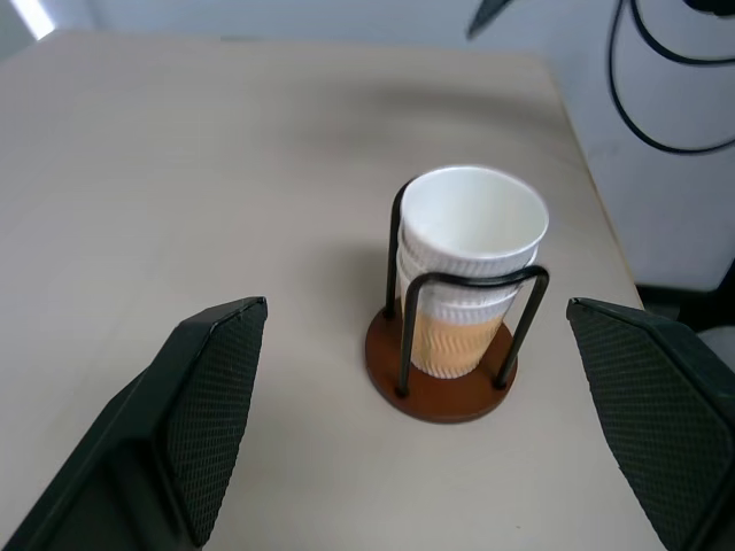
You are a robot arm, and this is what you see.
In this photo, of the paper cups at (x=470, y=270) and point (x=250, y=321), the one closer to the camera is point (x=250, y=321).
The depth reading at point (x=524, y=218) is 0.235 metres.
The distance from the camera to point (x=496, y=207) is 0.248 metres.
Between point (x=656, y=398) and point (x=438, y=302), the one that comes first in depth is point (x=656, y=398).
